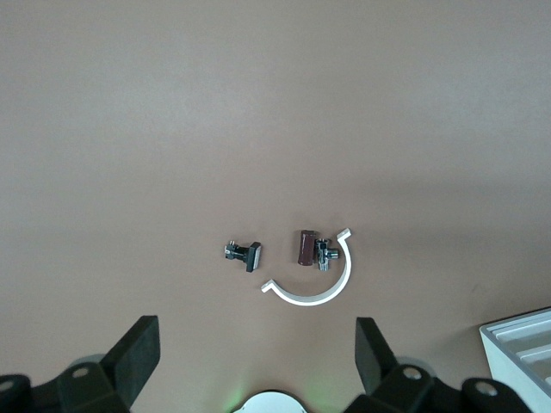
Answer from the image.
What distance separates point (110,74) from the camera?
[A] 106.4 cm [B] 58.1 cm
B
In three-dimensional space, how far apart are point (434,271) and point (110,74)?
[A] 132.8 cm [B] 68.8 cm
B
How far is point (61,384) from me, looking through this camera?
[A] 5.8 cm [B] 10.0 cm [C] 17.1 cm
B
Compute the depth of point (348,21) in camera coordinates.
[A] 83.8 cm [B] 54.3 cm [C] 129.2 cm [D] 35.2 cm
B
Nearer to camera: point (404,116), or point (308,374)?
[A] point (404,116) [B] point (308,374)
A
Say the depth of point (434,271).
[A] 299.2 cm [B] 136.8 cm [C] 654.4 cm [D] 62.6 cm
D
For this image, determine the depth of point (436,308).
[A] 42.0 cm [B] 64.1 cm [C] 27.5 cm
B
